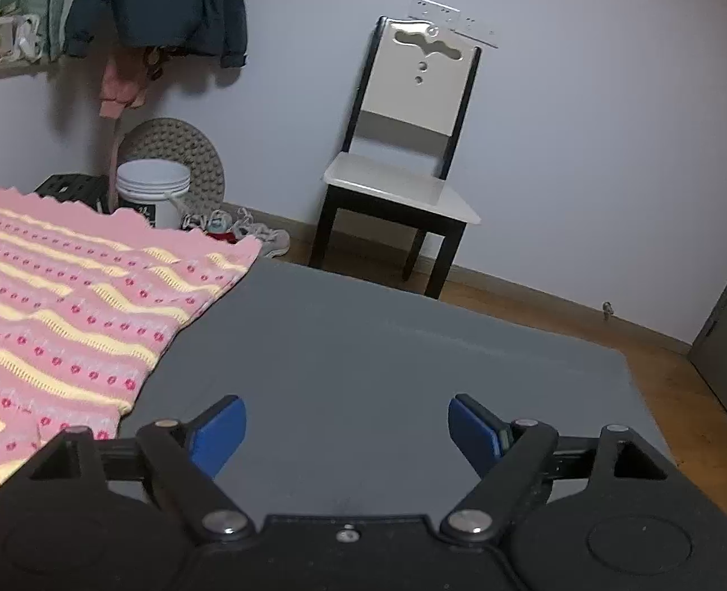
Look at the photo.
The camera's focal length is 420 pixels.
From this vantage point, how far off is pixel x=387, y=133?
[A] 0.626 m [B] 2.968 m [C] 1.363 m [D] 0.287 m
[C]
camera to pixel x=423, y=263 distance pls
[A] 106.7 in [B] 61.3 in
[B]
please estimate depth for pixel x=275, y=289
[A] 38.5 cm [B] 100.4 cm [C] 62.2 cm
[A]
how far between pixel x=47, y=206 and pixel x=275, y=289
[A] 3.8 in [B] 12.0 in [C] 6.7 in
[B]
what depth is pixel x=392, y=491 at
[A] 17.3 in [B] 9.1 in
[B]
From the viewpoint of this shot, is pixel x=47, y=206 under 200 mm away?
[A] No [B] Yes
[A]
